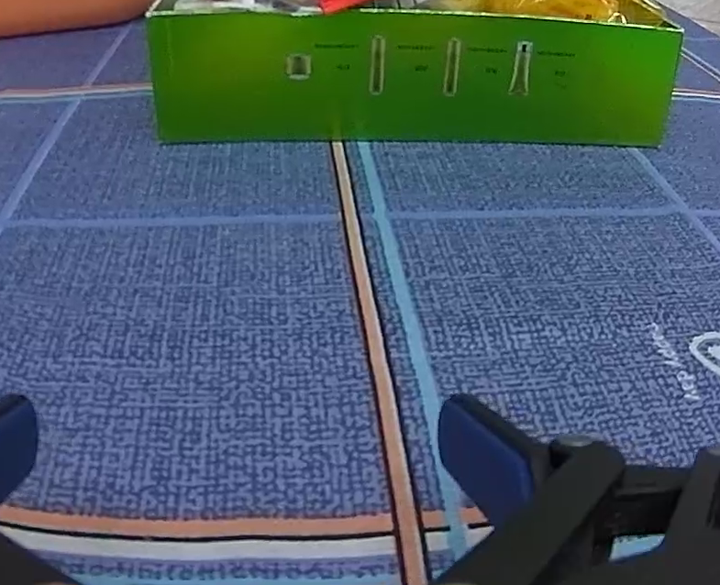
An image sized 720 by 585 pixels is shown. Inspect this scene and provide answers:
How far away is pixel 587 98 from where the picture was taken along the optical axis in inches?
12.76

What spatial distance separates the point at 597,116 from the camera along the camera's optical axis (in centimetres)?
33.2

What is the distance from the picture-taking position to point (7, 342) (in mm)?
205

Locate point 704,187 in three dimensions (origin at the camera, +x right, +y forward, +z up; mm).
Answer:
(178, 315, 49)

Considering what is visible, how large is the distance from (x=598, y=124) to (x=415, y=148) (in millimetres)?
100

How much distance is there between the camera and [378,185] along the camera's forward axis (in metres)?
0.30

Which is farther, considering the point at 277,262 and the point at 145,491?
the point at 277,262

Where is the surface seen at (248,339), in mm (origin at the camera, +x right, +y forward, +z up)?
(-35, 216, -15)

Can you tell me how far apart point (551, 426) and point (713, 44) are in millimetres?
512

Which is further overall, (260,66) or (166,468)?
(260,66)

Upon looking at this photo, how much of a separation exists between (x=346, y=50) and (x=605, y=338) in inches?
6.79

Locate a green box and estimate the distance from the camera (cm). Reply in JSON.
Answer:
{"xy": [415, 81], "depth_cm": 31.3}

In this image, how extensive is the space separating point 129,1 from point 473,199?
1.187ft

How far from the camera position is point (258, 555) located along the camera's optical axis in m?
0.15

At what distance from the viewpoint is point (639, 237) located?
10.85 inches

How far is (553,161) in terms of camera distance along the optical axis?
0.33 m

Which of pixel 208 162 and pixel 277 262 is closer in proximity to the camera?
pixel 277 262

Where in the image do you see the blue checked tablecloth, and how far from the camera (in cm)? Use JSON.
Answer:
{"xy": [166, 322], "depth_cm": 22.1}

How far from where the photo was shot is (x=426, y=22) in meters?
0.29
